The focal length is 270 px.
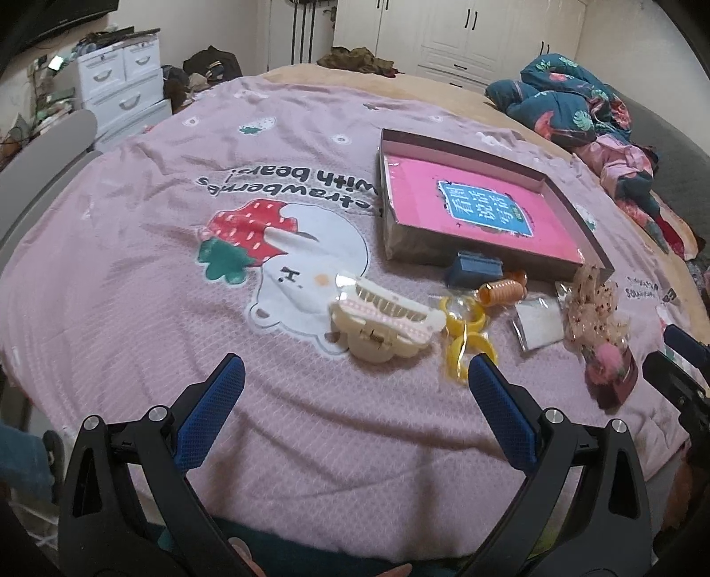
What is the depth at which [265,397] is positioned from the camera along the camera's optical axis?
0.461ft

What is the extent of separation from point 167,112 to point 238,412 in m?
1.589

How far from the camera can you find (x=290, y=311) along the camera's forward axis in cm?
17.7

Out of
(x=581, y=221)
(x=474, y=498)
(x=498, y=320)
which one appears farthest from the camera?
(x=581, y=221)

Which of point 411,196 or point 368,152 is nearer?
point 411,196

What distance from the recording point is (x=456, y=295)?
0.690 ft

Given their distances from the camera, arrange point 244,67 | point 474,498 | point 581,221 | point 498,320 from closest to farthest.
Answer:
point 474,498 → point 498,320 → point 581,221 → point 244,67

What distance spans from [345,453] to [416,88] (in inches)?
48.46

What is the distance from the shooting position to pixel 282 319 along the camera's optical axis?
173 mm

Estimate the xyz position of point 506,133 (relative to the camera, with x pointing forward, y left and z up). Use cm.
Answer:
(52.5, -37.5, 36.9)

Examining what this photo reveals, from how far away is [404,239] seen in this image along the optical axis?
214 mm

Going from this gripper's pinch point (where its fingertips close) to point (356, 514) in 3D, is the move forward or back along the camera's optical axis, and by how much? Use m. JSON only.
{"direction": "back", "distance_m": 0.021}

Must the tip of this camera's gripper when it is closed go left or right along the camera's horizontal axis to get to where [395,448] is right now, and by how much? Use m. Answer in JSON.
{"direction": "right", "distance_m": 0.023}

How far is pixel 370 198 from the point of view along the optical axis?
0.946 ft

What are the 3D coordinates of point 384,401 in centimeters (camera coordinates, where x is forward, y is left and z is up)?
(14.9, -1.7, -6.9)

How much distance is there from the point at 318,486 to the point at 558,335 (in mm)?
225

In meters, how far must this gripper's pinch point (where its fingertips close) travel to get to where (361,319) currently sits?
0.032

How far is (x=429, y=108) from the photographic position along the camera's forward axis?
21.77 inches

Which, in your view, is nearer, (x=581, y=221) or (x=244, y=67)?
(x=581, y=221)

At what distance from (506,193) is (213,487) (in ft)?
1.532

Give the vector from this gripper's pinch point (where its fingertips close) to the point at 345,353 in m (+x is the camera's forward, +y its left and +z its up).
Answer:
(0.037, 0.005, -0.009)

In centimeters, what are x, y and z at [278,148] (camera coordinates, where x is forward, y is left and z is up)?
(32.8, 10.3, 18.2)

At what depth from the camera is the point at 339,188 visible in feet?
0.949

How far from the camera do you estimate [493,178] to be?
37.9 centimetres

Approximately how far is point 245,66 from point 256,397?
3.362 metres

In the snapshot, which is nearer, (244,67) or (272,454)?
(272,454)

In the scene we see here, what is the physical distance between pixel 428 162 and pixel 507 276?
0.744ft
